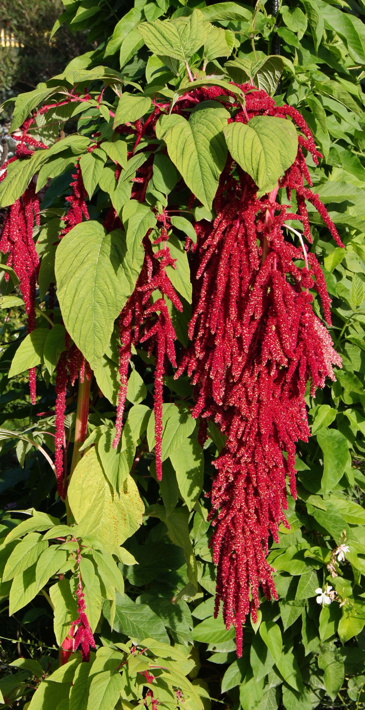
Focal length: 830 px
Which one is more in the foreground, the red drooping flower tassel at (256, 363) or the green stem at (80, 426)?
The red drooping flower tassel is the nearer one.
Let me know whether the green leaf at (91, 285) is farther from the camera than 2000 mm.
Nope
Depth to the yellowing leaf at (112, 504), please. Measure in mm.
That's 983 mm.
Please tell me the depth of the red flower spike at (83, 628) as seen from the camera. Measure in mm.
It's about 900 mm away.
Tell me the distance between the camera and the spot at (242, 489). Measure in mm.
About 862 mm from the camera.
